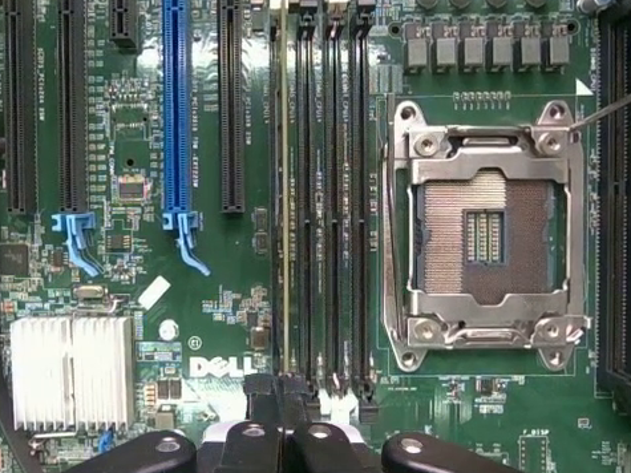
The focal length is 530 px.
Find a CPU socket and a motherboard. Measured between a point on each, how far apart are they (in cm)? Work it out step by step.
CPU socket: pixel (489, 278), depth ~ 19.7 cm
Motherboard: pixel (371, 191), depth ~ 19.9 cm
Gap in the image plane ~ 5.5 cm
Depth gap = 19.9 - 19.7 = 0.2 cm
Straight-line distance = sqrt(gap in the image plane**2 + depth gap**2) = sqrt(5.5**2 + 0.2**2) = 5.5 cm
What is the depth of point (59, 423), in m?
0.198
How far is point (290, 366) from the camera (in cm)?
19.9
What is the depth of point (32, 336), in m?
0.196
